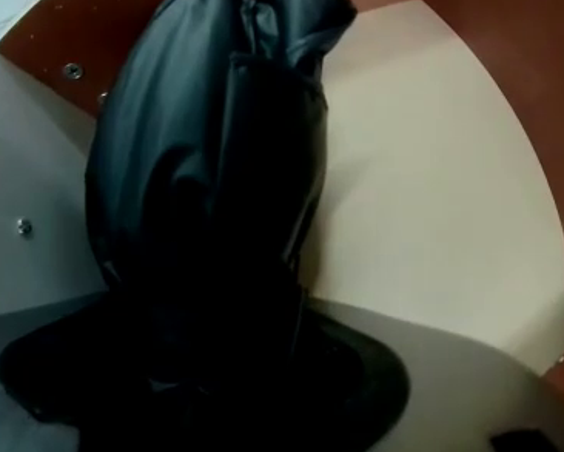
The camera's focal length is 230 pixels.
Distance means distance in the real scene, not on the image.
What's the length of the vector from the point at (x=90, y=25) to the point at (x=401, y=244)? 18.1 cm
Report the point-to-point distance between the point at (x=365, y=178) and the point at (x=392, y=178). 1.4 cm
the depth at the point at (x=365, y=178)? 12.0 cm
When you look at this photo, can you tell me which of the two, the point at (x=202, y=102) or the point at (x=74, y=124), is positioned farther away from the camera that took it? The point at (x=74, y=124)
